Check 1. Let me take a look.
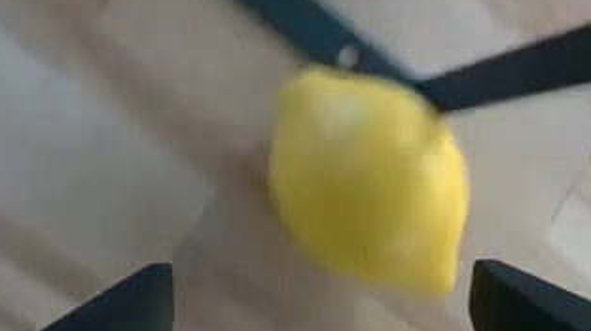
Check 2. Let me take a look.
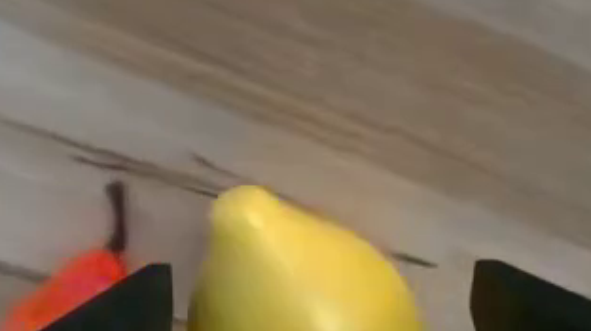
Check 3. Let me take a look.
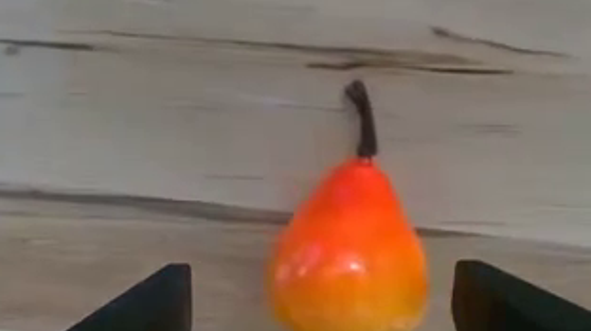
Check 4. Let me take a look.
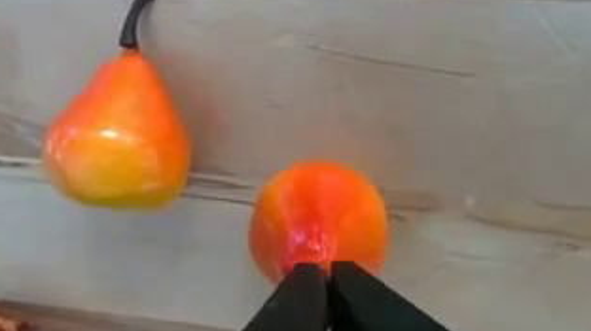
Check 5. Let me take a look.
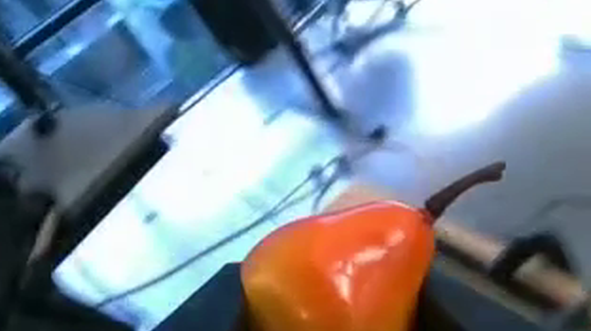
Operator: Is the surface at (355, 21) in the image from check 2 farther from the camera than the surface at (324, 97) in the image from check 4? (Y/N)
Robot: N.
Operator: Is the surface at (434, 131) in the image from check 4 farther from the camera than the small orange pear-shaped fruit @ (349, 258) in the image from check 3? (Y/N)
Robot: Y.
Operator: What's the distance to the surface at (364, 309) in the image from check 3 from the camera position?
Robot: 11.1 cm.
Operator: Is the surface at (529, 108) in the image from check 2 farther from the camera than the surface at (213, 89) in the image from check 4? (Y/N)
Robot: N.
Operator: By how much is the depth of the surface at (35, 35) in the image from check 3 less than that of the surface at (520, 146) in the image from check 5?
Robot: 194.9 cm.
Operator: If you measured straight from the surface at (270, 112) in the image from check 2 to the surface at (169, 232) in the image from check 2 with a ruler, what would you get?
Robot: 3.6 cm.
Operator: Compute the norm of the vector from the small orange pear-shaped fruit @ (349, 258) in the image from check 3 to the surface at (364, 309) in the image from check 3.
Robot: 1.0 cm.
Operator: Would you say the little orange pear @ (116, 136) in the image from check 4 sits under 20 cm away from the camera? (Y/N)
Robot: Y.
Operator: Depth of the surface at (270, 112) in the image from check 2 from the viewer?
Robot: 11.3 cm.
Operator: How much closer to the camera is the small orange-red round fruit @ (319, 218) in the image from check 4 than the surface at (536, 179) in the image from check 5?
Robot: 178.2 cm.
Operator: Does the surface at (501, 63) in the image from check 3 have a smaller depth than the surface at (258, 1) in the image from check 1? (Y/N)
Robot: Y.
